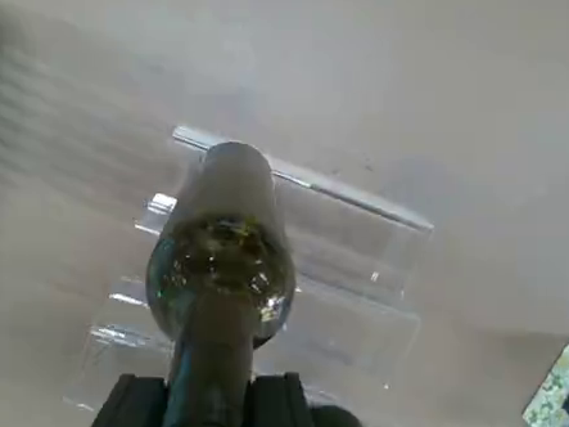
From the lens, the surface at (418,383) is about 60 cm away.
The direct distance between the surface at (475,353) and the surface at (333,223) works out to 24 cm.
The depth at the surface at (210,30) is 49 cm.
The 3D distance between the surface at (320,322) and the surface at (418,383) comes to 15 cm.
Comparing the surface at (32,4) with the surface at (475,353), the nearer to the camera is the surface at (32,4).
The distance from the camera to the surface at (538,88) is 54 cm.
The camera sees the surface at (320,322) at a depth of 57 cm.
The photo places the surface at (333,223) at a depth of 54 cm.
